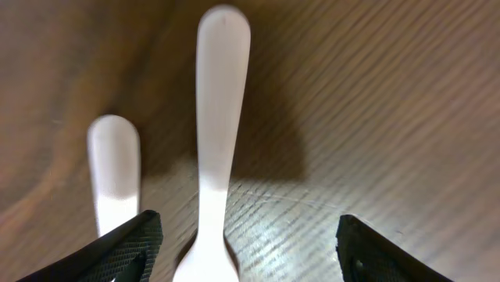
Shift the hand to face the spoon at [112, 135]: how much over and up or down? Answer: Left 6.4 cm / up 2.3 cm.
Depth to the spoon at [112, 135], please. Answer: 11.9 cm.
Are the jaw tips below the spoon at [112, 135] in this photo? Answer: Yes.
